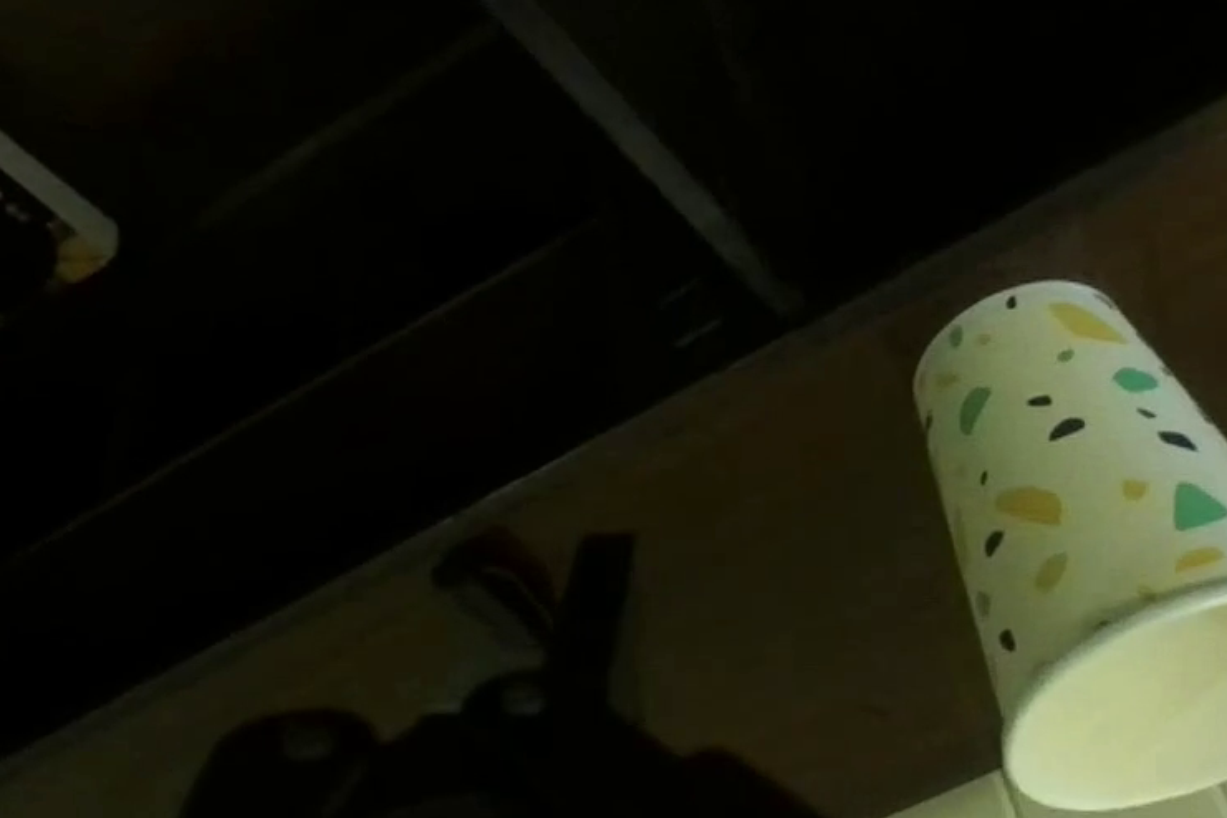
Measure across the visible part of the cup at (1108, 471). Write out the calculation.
Physical size ≈ 12.8 cm
Endpoints: (1063, 282), (1187, 792)
Size in pixels = √((1187 − 1063)² + (792 − 282)²) = 525 px
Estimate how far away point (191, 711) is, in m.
0.375
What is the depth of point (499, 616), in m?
0.349
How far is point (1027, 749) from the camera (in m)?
0.260
